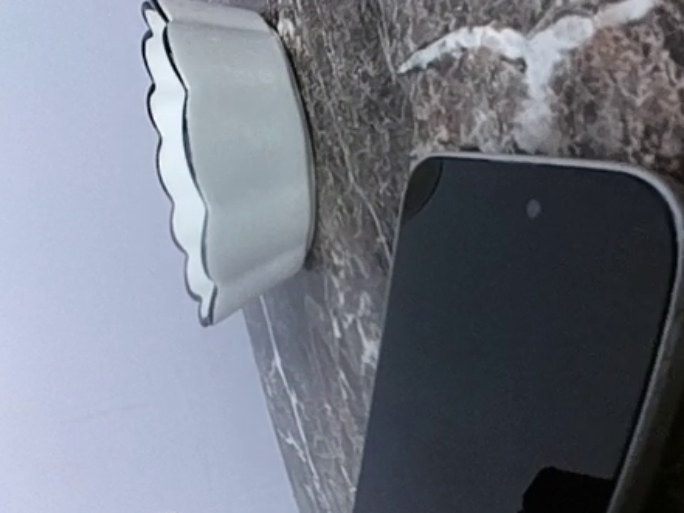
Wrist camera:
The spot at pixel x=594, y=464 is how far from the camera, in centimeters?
The depth is 6.1 cm.
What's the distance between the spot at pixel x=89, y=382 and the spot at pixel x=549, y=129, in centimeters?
Close to 41.0 cm.
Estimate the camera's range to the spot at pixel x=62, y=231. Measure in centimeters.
Close to 37.7 cm.
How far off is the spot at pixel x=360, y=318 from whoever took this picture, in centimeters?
That's 18.1 cm.
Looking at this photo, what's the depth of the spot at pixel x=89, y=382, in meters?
Maybe 0.391 m.
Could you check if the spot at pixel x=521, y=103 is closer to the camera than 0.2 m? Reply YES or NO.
YES
